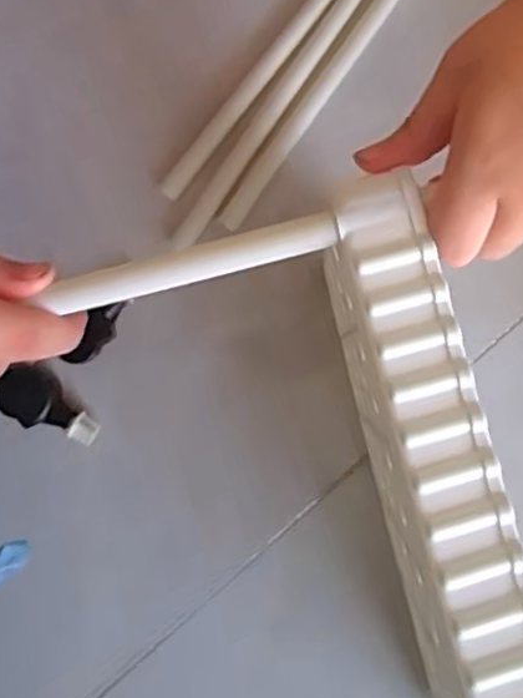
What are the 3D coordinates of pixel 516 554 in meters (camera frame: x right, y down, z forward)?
(0.085, 0.065, 0.257)

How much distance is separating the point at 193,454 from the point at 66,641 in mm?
114

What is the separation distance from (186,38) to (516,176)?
0.306 metres

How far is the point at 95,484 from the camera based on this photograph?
46.8cm

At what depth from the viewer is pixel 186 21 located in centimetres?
46.1

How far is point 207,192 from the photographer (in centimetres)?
46.4

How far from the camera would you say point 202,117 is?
0.464 m

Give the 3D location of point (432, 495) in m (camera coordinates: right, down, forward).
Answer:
(0.058, 0.047, 0.262)

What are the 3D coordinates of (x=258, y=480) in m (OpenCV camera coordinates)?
(0.000, 0.075, 0.476)

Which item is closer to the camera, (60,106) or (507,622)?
(507,622)

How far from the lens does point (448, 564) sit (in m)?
0.261

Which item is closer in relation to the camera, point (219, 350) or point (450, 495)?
point (450, 495)

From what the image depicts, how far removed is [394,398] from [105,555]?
25.8 centimetres

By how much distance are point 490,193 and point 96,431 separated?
29.7 cm

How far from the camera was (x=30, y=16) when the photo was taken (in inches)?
18.31

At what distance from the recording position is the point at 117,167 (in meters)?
0.467

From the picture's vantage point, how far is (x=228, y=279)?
18.44 inches

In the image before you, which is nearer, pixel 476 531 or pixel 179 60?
pixel 476 531

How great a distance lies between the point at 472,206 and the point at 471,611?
13.2 centimetres

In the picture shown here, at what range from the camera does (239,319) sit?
0.475 meters

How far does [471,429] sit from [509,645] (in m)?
0.067
